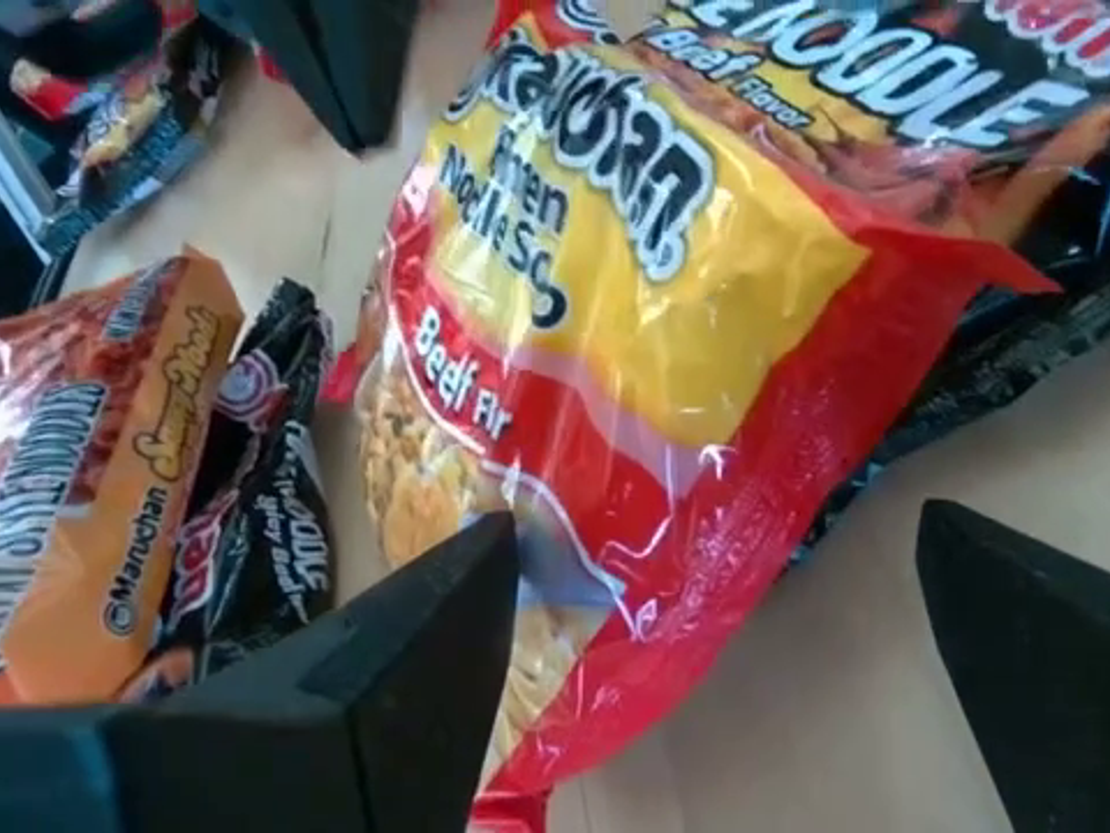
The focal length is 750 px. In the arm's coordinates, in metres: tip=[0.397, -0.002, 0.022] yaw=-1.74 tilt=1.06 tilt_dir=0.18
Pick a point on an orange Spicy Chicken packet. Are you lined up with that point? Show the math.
Orange Spicy Chicken packet: pixel (58, 396)
Spot straight below the gripper: (711, 544)
Error right in the image ~ -0.147 m
Error up in the image ~ 0.055 m
Image right, in the arm's axes = (cos(yaw), sin(yaw)) = (cos(-1.74), sin(-1.74)) = (-0.168, -0.986)
Image up, in the arm's axes = (-sin(yaw), cos(yaw)) = (0.986, -0.168)
Move = error right * image right + error up * image up = -0.147 * (-0.168, -0.986) + 0.055 * (0.986, -0.168) = (0.079, 0.136) m
Goal = tip + move = (0.397, -0.002) + (0.079, 0.136) = (0.476, 0.134) m
Length of the move = sqrt(0.079**2 + 0.136**2) = 0.157 m
Lined up (within 0.02 m)? 0.157 >= 0.02, so no
